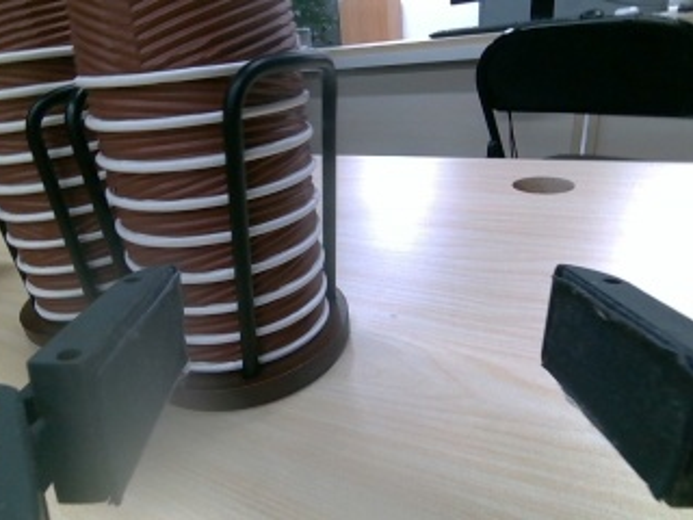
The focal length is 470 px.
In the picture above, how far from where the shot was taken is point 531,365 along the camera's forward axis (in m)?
0.208

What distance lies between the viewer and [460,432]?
17.7 centimetres

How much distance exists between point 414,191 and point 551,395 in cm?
26.7

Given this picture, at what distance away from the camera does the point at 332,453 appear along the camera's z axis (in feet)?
0.564

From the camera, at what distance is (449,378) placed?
20.4 cm

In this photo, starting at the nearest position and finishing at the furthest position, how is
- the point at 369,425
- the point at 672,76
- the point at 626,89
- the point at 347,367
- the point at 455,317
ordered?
the point at 369,425 → the point at 347,367 → the point at 455,317 → the point at 672,76 → the point at 626,89

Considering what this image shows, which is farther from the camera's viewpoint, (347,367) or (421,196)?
(421,196)

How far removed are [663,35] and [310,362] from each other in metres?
0.852

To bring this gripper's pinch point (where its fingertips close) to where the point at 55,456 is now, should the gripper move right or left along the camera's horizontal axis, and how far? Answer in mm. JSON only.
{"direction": "left", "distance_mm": 45}

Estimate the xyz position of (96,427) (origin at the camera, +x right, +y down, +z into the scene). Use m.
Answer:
(-0.036, 0.024, 0.065)

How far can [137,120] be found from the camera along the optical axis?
0.153m

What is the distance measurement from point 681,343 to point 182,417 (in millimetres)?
178

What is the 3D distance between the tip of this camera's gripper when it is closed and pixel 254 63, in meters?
0.085

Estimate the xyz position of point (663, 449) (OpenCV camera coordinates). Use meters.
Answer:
(0.047, 0.028, 0.072)

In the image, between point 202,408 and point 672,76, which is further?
point 672,76

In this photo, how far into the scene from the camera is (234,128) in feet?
0.494

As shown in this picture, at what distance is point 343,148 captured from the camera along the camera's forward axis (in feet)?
6.073

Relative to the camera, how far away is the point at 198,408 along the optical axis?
194 mm

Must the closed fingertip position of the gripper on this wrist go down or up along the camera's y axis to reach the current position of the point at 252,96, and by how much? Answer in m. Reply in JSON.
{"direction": "up", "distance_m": 0.063}

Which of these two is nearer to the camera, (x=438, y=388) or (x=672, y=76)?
(x=438, y=388)

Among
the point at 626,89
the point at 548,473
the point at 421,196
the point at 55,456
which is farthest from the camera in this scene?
the point at 626,89

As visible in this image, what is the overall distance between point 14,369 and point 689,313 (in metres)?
0.338

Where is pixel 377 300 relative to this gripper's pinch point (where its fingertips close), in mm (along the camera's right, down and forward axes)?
(15, 16, 155)

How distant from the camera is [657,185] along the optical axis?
39.3 cm

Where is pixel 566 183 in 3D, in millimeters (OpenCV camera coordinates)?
(190, -67, 417)

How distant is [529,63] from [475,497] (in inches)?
37.71

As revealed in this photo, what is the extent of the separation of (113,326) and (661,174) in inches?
18.33
